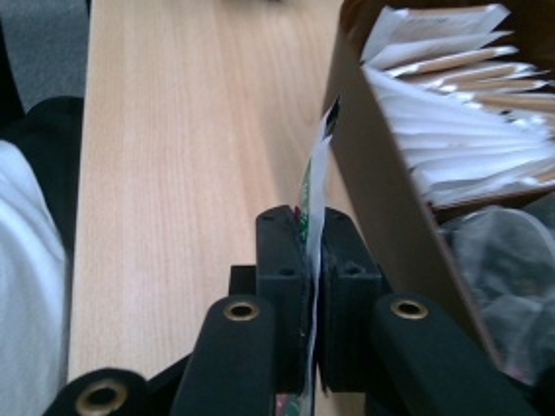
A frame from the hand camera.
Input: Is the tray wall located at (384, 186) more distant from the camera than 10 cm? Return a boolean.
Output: True
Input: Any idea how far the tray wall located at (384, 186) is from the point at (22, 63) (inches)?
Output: 48 in.
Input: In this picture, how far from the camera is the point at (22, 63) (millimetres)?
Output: 1096 mm.
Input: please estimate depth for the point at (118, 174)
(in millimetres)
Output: 220 mm.
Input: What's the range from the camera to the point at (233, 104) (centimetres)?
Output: 25 cm.
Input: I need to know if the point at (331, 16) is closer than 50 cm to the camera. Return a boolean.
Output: True
